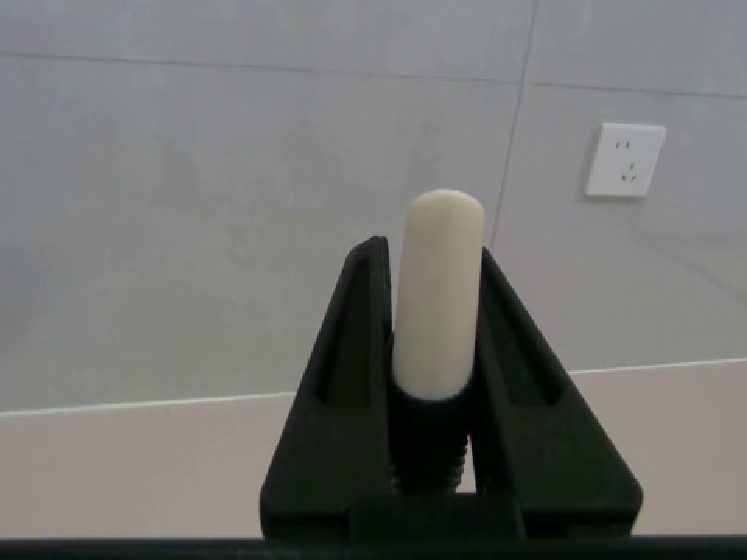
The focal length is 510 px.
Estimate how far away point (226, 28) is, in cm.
45.7
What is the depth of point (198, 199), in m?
0.517
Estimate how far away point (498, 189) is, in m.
0.598
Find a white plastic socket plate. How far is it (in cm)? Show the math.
Location: (627, 150)
Edge pixels: (616, 194), (634, 125)
Span in the image = sqrt((634 - 616)^2 + (194 - 125)^2) = 71 px
Physical span ≈ 8.3 cm
Distance from the camera = focal length * physical span / span in the image = 510 * 8.3 / 71 = 59.6 cm
